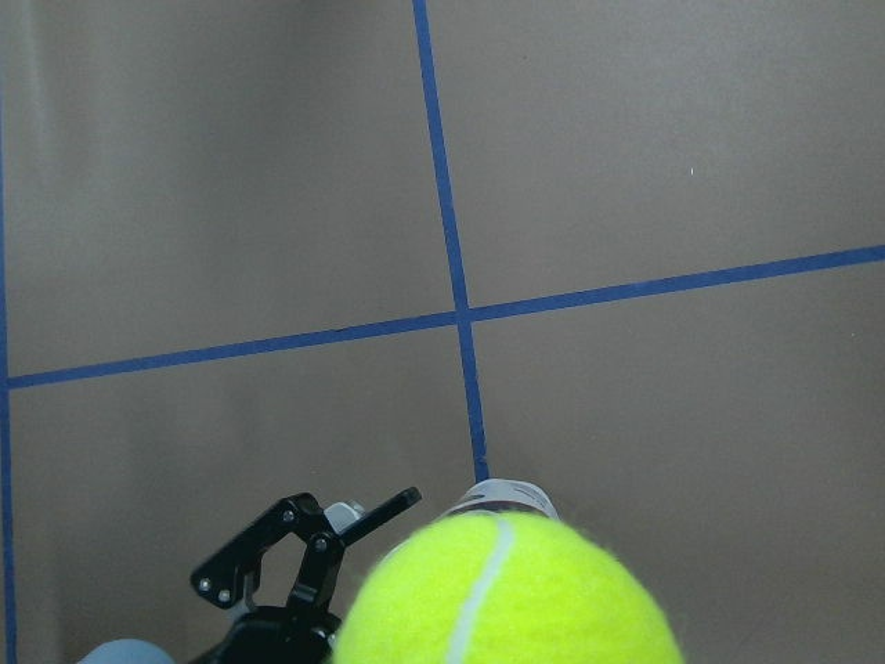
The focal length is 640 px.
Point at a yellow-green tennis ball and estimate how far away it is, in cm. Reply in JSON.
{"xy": [484, 588], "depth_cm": 12.9}
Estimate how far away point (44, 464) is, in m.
0.53
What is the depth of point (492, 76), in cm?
48.0
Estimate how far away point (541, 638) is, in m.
0.12
